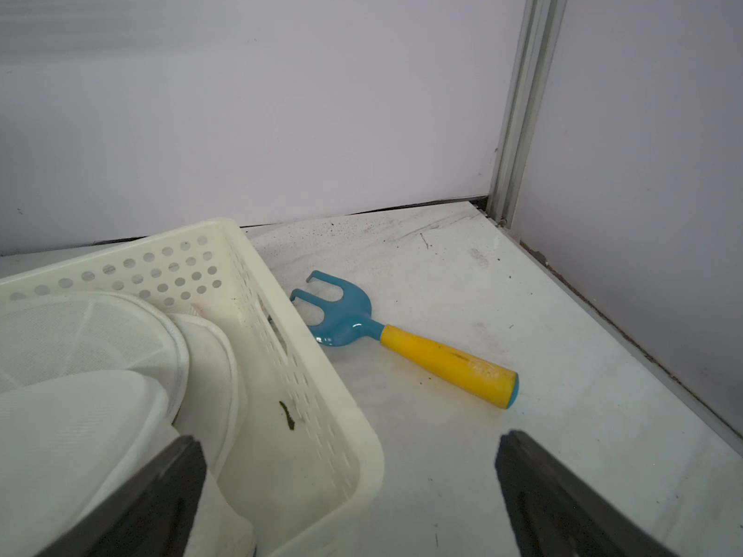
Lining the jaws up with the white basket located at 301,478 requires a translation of 0.029 m to the left and 0.101 m down.
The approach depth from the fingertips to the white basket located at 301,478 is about 0.054 m.
